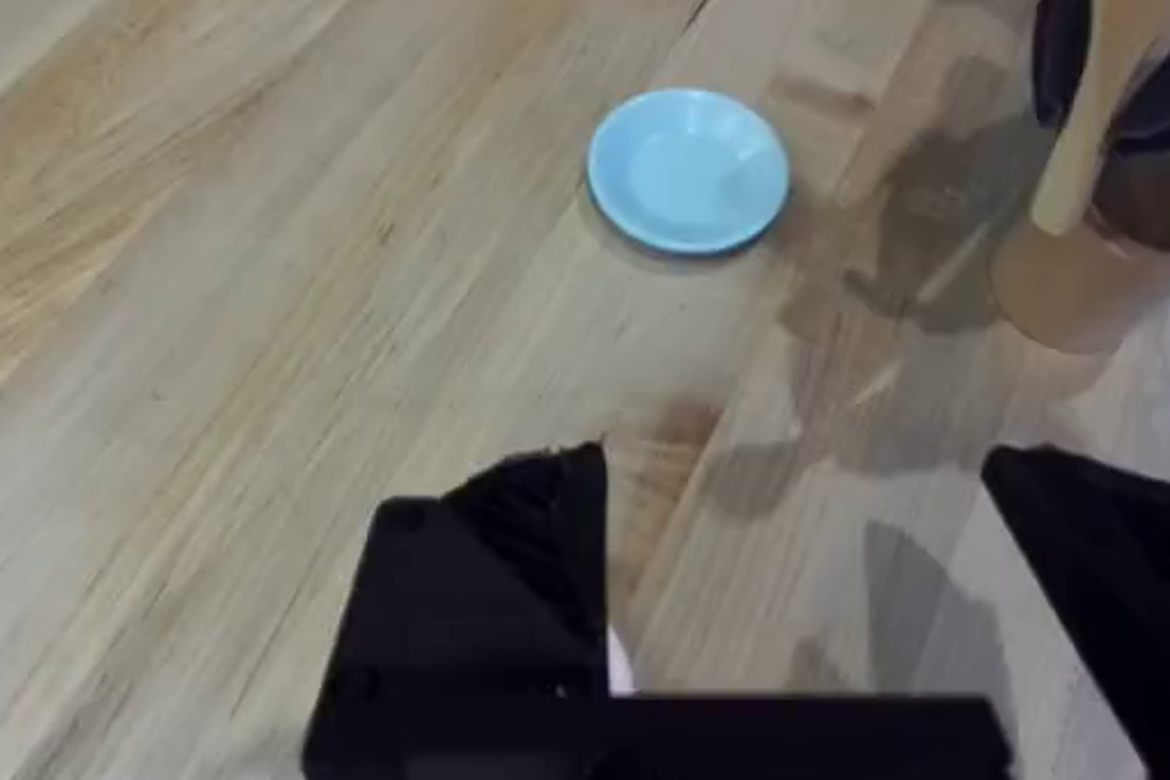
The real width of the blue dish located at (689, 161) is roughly 0.08 metres.
